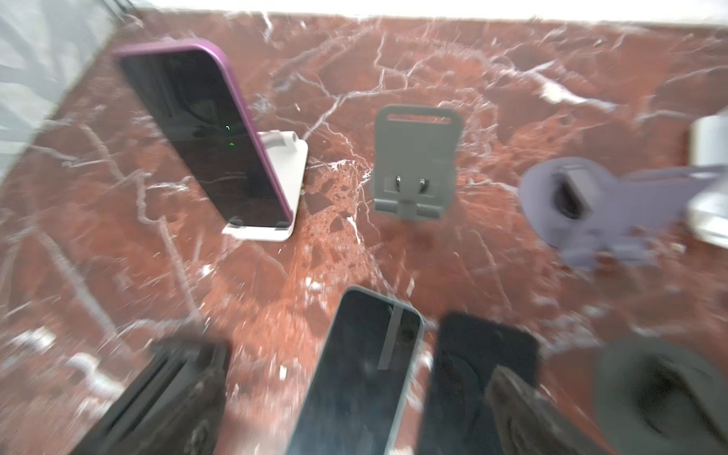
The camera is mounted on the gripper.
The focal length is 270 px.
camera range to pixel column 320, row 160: 12 inches
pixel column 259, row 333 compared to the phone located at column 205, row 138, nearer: the phone located at column 205, row 138
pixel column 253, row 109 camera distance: 13 inches
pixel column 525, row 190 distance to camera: 10 inches
